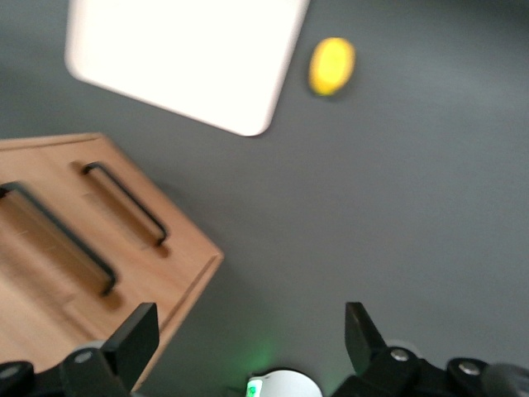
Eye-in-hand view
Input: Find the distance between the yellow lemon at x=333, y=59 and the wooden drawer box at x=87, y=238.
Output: 42.9 centimetres.
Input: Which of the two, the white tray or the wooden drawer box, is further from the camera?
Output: The white tray.
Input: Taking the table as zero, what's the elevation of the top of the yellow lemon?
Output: 4.1 centimetres.
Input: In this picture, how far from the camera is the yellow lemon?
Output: 47.6 centimetres.
